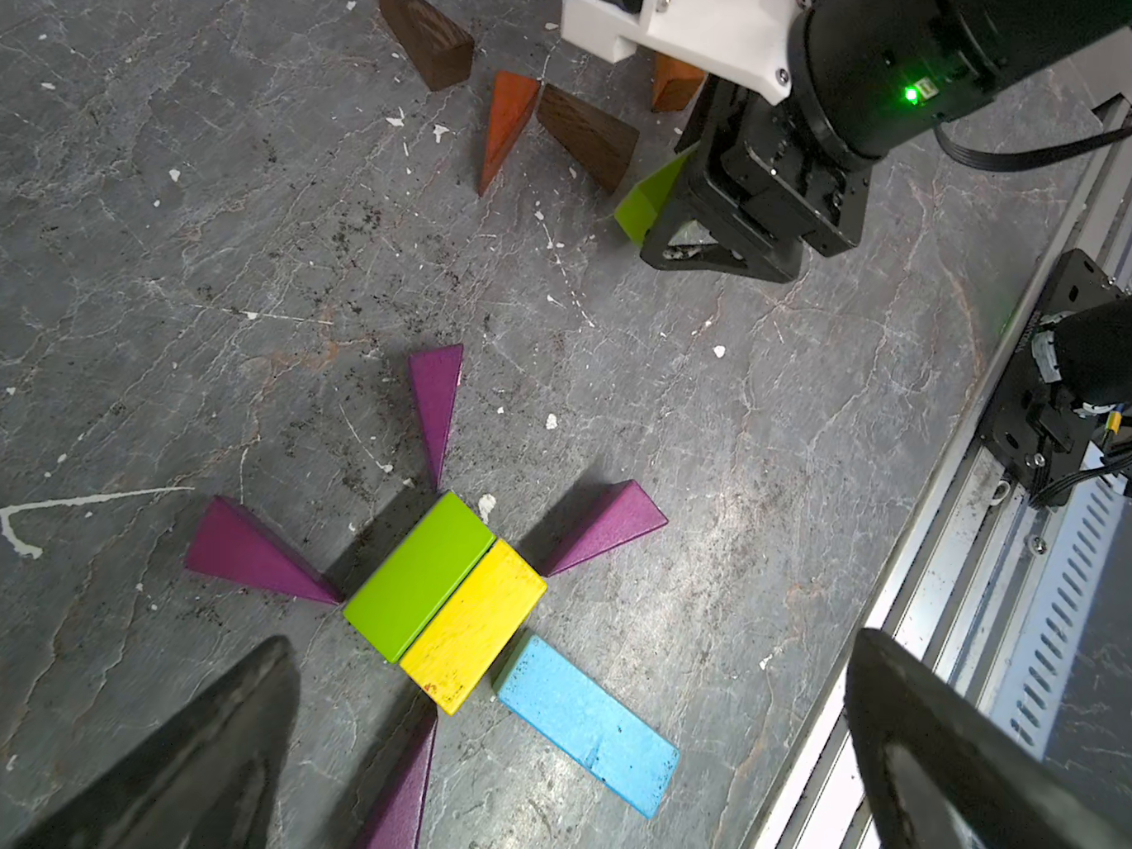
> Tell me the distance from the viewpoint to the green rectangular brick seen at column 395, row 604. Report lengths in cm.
22.1 cm
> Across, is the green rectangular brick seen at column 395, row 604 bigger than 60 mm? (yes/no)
no
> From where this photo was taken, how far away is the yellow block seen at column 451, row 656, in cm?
22.2 cm
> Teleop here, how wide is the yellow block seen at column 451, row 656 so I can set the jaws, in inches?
1.2 in
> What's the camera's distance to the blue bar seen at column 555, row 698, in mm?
242 mm
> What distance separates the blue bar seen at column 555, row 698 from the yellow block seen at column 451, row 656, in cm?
5.3 cm
